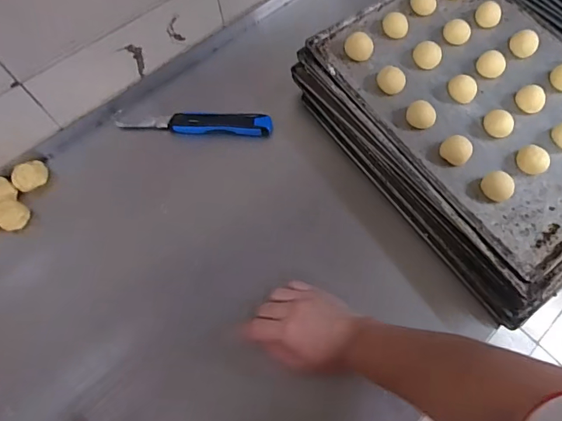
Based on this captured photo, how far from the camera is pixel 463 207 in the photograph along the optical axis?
1.772 feet

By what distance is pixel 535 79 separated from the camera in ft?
1.985

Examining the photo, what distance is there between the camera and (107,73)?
26.76 inches

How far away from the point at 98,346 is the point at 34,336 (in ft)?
0.276

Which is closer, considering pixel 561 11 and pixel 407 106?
pixel 407 106

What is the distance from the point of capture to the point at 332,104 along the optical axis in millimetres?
642

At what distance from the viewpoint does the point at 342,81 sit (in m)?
0.627

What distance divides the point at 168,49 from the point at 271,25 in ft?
0.610

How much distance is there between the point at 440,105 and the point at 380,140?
0.108 m

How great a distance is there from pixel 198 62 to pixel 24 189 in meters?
0.316

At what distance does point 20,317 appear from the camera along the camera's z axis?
627 mm

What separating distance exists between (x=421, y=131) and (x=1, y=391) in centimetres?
60.2

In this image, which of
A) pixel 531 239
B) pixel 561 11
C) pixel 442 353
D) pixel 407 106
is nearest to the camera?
pixel 442 353

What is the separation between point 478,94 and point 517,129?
0.247 feet

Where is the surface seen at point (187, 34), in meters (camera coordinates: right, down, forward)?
(-0.141, -0.280, 0.721)

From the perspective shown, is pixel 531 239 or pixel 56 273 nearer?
pixel 531 239

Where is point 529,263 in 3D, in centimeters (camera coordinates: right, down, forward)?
(29.9, 6.2, 50.7)

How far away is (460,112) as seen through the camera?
0.599 m

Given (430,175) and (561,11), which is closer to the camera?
(430,175)

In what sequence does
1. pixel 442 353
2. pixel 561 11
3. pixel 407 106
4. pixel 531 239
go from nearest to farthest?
pixel 442 353, pixel 531 239, pixel 407 106, pixel 561 11

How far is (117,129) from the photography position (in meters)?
0.714

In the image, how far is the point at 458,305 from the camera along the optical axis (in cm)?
56.0

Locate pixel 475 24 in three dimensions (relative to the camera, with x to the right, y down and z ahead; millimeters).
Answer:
(309, -295, 657)
